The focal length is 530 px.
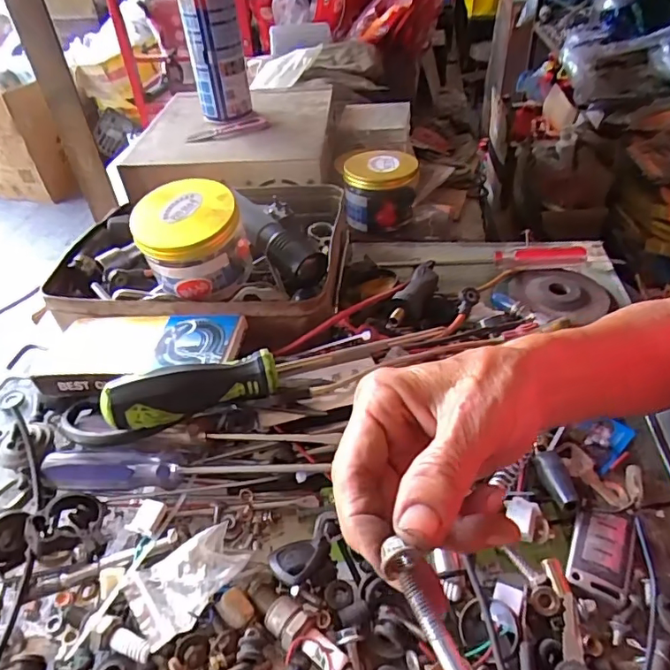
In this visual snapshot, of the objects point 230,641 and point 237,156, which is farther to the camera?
point 237,156

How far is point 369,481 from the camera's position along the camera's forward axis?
214 mm

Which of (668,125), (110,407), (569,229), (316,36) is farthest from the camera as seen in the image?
(569,229)

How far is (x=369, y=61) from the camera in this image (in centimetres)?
101.7

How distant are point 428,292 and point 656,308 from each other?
0.171m

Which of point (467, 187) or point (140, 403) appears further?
point (467, 187)

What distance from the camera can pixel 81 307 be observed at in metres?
0.427

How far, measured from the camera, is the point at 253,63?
100.5 centimetres

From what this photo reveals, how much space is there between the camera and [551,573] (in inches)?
11.51

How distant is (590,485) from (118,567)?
0.295m

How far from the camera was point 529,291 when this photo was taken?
47.6 cm

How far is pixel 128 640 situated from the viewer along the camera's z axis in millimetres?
274

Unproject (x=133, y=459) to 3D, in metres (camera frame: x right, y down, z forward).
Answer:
(-0.133, 0.082, 0.346)

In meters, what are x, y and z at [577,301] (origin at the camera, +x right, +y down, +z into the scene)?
(0.212, -0.029, 0.460)

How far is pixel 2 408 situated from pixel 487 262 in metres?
0.442

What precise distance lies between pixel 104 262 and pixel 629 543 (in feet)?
1.463

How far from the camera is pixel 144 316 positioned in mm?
419

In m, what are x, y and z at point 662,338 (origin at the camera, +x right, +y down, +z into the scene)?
(0.208, 0.002, 0.334)

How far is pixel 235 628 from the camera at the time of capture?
27.8 cm

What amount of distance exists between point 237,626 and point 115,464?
5.20 inches

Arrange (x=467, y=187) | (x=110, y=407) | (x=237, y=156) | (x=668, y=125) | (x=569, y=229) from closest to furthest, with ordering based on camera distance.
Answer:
(x=110, y=407)
(x=237, y=156)
(x=467, y=187)
(x=668, y=125)
(x=569, y=229)

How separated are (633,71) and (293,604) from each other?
2036 millimetres
